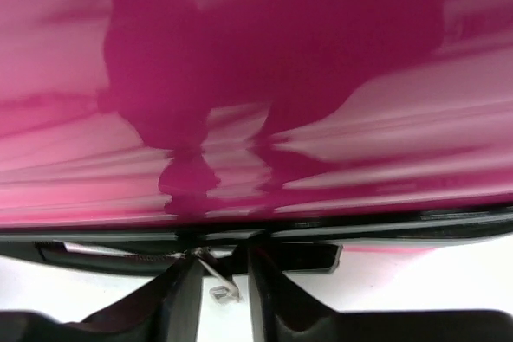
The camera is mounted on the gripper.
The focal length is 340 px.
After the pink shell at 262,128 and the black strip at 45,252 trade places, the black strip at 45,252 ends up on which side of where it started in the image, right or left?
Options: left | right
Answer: right
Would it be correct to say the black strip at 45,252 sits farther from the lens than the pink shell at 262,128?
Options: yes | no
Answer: yes
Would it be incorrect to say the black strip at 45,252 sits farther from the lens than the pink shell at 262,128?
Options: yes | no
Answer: no
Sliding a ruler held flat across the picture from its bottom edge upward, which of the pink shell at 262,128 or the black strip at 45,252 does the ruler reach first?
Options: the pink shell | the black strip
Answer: the black strip
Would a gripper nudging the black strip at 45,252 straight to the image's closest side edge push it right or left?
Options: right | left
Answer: left
